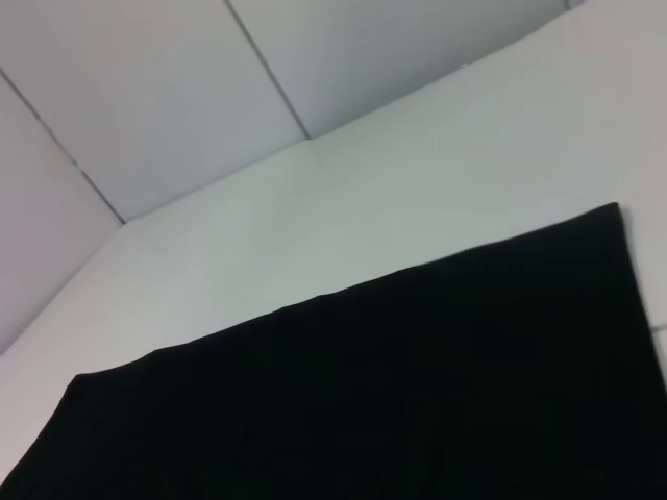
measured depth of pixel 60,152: 105.5 cm.
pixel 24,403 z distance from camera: 69.4 cm.
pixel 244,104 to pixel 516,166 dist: 52.3 cm.
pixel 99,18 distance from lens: 91.1 cm.
